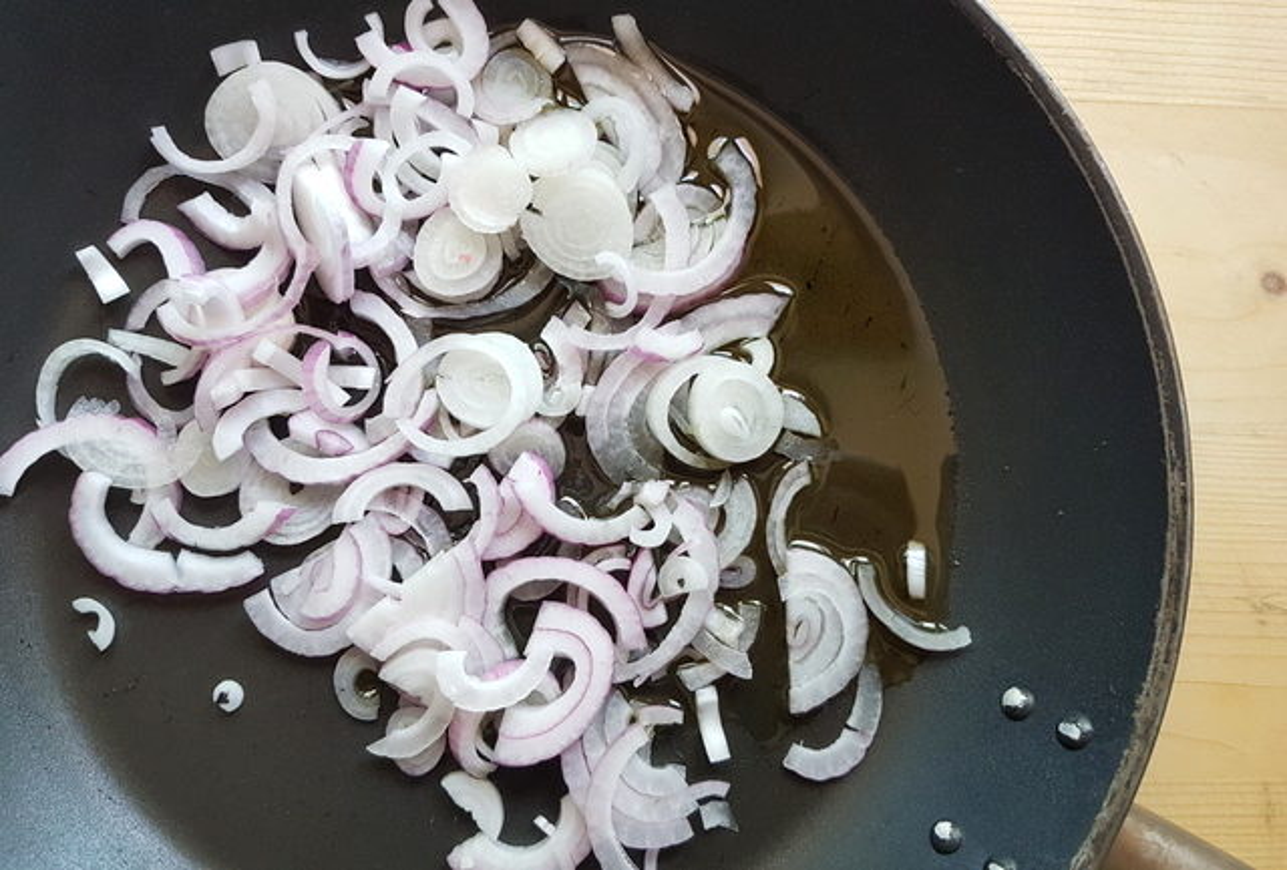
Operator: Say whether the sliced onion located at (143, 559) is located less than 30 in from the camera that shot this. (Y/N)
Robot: Y
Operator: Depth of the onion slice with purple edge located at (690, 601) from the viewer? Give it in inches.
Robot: 14.6 in
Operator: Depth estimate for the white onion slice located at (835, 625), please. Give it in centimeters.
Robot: 37.5 cm
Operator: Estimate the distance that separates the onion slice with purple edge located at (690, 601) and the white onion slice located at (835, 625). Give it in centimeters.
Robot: 3.0 cm
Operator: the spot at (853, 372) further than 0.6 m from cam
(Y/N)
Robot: N
